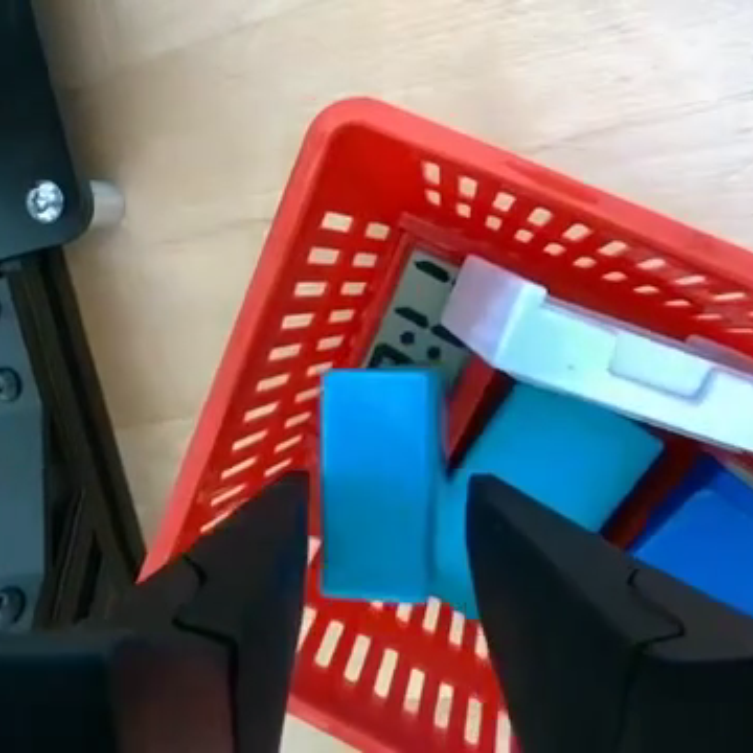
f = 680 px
If I want the jaws centered on the blue block near (377,492) vertically in the wrist view, how far up or down do I go (meters)? Answer in JSON. Count down as positive. Answer: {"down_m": -0.005}
Do I correct left or right to get aligned with the teal block near (555,461)? Answer in JSON. Answer: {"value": "right"}
How far does the TCP still need to travel forward to reach the level of the teal block near (555,461) (meters)? Answer in JSON. Answer: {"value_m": 0.031}
Give the depth of the blue block near (377,492) relative to the camera. [meters] Answer in JSON. Answer: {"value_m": 0.101}
